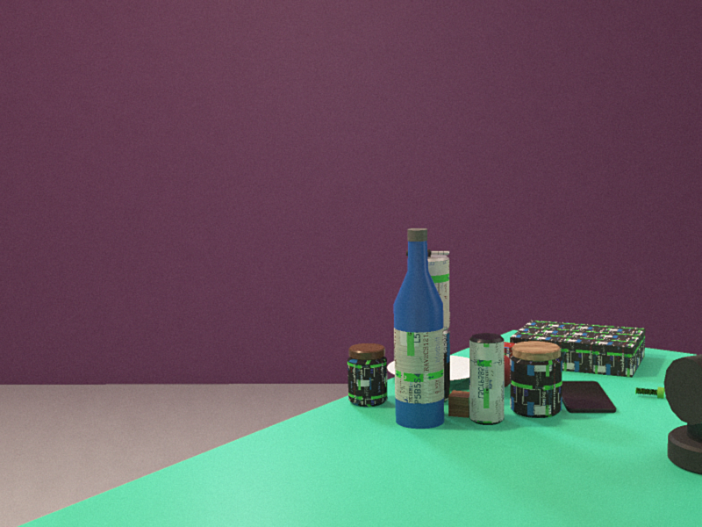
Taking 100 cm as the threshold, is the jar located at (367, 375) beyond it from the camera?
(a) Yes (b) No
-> (a) Yes
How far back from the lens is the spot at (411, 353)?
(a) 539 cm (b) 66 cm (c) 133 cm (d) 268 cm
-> (c) 133 cm
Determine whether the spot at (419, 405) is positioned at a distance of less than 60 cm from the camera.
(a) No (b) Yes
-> (a) No
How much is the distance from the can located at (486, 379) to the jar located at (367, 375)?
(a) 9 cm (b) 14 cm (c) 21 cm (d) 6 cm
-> (c) 21 cm
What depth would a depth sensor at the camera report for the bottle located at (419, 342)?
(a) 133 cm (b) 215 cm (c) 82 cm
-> (a) 133 cm
